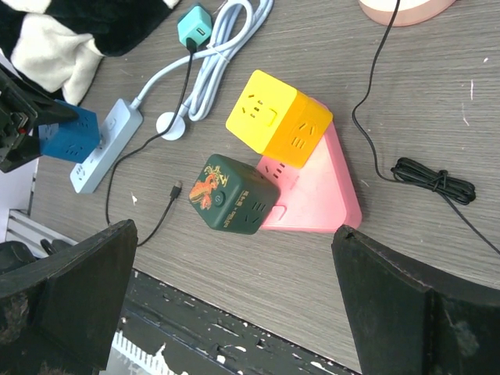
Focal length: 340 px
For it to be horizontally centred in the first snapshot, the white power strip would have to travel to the right.
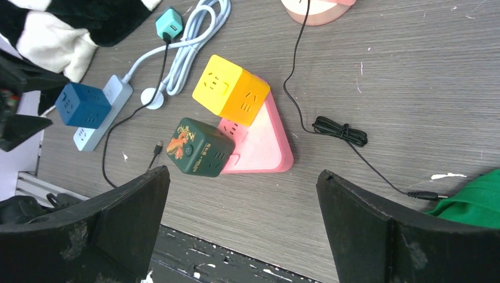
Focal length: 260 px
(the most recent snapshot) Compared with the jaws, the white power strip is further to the left in the image.
